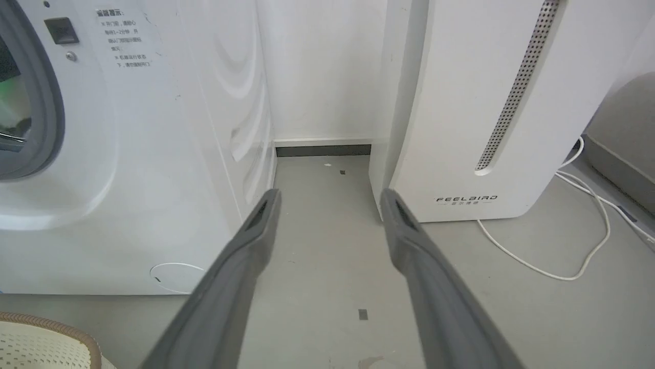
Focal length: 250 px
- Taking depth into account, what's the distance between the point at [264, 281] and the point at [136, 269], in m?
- roughly 0.235 meters
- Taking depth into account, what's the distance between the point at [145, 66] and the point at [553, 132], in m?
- roughly 0.644 meters
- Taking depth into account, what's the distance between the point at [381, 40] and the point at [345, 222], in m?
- roughly 0.501 meters
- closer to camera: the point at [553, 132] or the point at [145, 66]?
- Pretty sure it's the point at [145, 66].
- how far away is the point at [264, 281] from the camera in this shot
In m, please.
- The camera is 0.546 meters from the point at [264, 281].
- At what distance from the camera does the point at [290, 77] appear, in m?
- Looks like 0.746 meters.
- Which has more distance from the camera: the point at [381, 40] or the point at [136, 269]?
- Farther: the point at [381, 40]
